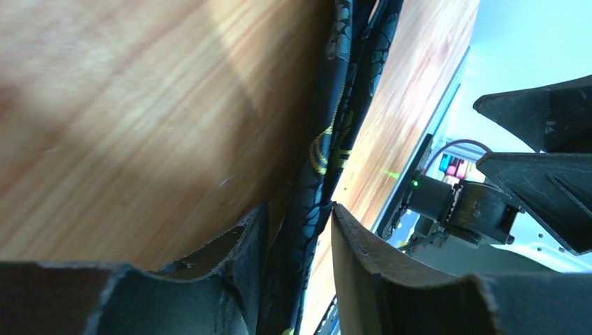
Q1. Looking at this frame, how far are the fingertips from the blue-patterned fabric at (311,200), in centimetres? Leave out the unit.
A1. 1

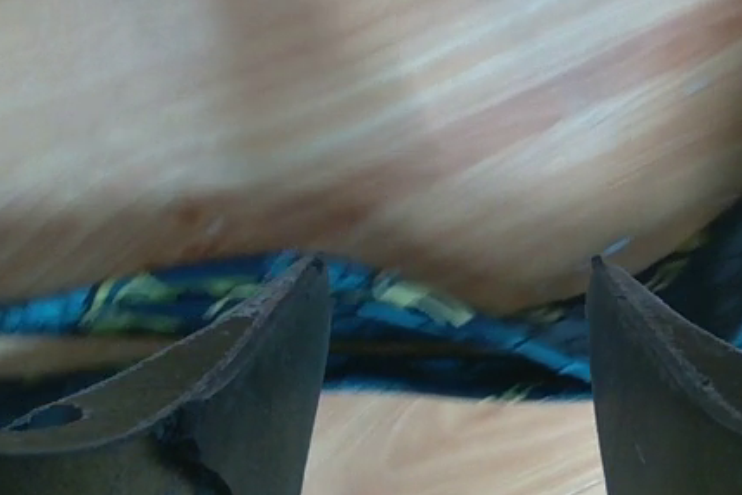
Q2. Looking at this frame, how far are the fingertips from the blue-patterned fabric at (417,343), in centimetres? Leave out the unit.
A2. 9

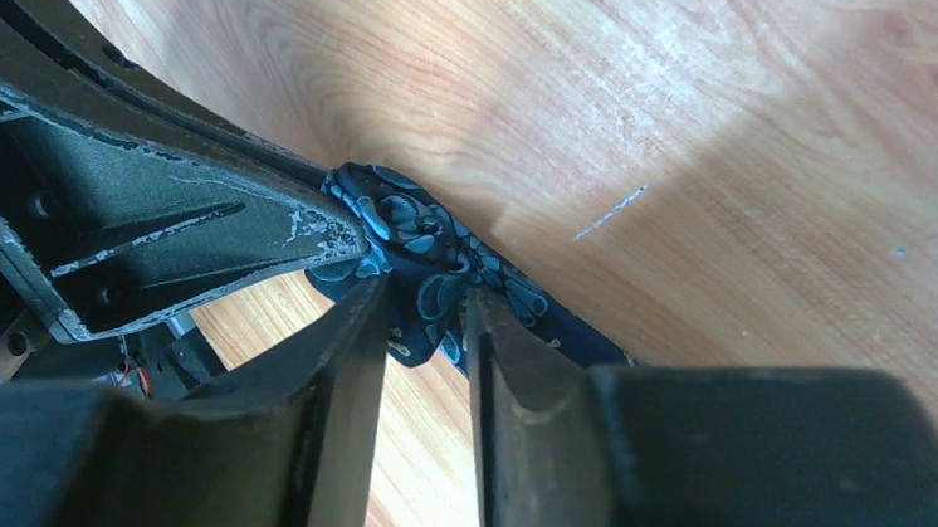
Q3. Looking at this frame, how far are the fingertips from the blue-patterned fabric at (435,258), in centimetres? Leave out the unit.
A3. 1

